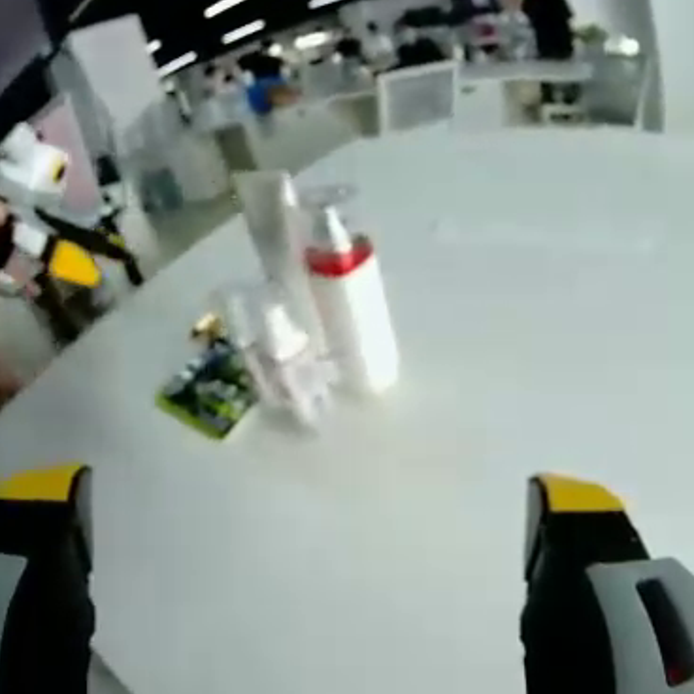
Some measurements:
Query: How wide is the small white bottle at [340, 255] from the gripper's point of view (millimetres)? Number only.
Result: 46
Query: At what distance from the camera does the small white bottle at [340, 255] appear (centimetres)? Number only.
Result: 25.0
